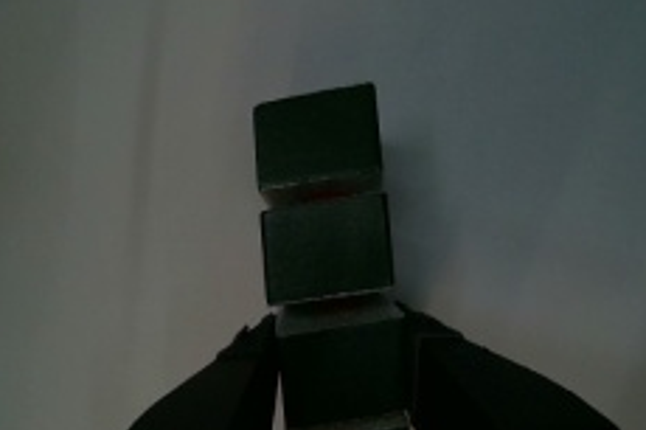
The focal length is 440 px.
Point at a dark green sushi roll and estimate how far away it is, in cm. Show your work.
Location: (324, 234)
Edges: (265, 256), (390, 240)
Size in pixels = √((390 − 265)² + (256 − 240)²) = 126 px
Actual size ≈ 3.2 cm
Distance = focal length × actual size ÷ size in pixels = 440 × 3.2 ÷ 126 = 11.2 cm
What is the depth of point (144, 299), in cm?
20.1
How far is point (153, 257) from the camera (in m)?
0.197
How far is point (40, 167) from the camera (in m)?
0.206
